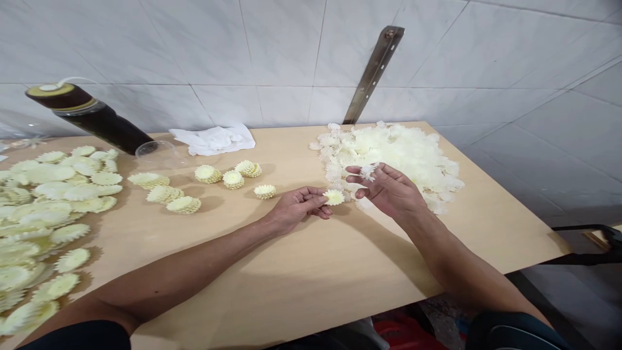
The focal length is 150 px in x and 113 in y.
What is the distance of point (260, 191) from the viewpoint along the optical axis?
0.33 metres

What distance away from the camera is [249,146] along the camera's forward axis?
1.457ft

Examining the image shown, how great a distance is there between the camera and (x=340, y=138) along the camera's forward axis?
47.5 centimetres

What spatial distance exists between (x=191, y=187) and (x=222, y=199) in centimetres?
8.9

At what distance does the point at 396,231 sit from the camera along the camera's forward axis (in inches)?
13.13

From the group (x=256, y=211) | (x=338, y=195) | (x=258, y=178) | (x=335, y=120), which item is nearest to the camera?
(x=338, y=195)

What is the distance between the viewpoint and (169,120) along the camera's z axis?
0.44 metres

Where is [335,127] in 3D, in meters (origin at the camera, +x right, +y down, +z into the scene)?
(0.098, -0.216, 0.524)

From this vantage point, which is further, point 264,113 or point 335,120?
point 335,120

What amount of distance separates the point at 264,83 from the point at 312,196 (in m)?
0.39

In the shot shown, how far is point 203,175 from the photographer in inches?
13.11

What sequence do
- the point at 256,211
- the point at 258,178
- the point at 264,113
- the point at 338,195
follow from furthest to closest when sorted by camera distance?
the point at 264,113 > the point at 258,178 > the point at 256,211 > the point at 338,195

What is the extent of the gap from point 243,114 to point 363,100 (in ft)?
1.23

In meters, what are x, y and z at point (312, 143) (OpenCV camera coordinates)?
(0.020, -0.130, 0.474)

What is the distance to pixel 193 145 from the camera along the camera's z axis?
417 mm

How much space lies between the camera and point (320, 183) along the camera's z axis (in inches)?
15.28

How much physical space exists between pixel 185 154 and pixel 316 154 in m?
0.35

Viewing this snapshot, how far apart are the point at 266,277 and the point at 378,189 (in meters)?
0.28

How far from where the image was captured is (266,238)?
0.27 metres

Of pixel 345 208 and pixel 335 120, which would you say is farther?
pixel 335 120

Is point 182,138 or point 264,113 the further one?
point 264,113

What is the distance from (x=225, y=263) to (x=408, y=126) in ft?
2.28

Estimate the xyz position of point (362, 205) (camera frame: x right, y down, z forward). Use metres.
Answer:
(0.132, 0.095, 0.360)
